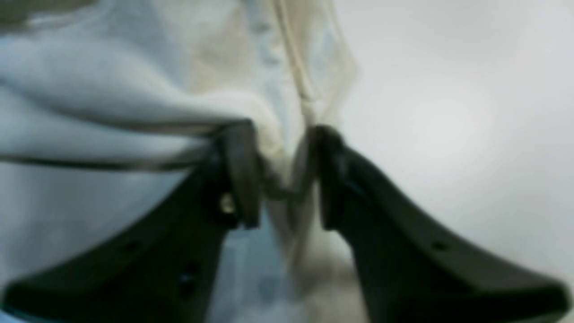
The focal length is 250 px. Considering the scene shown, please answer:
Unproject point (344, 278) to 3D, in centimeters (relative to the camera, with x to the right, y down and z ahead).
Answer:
(2.6, 5.4, 11.4)

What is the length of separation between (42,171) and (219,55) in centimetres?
9.3

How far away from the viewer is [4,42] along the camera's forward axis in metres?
0.100

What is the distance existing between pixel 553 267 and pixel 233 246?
0.484 feet

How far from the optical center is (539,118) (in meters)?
0.105

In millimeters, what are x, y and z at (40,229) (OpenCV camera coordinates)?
(-115, 32, 112)

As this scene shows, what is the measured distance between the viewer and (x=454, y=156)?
108 mm

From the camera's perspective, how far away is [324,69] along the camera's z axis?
99 mm

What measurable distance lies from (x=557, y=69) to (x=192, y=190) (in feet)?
0.512

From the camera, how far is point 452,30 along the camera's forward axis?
0.104 m

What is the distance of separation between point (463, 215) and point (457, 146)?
0.102 ft

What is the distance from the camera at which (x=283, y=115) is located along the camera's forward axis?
104mm

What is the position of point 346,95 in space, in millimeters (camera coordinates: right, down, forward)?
(24, -27, 102)

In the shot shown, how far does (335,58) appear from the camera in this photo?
0.324 feet

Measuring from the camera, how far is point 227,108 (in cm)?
10.4

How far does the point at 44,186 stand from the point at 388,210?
5.55 inches

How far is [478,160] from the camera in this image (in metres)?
0.108

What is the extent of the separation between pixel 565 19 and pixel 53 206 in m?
0.237
